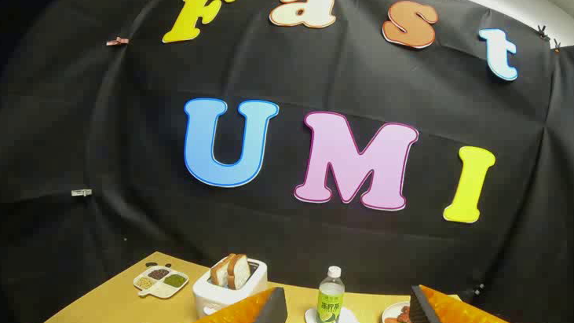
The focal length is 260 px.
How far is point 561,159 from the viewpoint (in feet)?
1.770

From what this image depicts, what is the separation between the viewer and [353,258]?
0.770 meters

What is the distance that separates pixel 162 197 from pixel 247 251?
38.7 cm

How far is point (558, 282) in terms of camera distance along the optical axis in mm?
407

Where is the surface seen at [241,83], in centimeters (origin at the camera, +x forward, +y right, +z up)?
(79.7, -15.8, 28.7)

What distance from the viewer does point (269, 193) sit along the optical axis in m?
0.800

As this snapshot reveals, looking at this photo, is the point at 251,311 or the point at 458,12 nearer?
the point at 251,311

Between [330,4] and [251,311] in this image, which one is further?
[330,4]

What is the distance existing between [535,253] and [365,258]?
68.5 centimetres

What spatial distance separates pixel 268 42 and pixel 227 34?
0.169 m

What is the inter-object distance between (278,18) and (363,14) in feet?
0.952

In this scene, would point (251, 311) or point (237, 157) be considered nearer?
point (251, 311)

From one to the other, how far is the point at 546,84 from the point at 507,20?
0.362 meters

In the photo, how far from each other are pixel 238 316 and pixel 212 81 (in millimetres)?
845

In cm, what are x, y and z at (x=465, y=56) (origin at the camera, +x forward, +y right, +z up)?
(67.4, 58.2, 45.5)

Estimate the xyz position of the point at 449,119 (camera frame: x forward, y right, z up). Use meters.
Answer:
(0.698, 0.507, 0.173)

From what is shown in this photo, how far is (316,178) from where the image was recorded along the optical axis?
77.4 centimetres

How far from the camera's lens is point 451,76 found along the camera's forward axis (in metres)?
0.688

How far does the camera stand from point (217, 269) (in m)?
0.519

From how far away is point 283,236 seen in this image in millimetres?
802

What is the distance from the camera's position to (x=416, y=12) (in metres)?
0.693
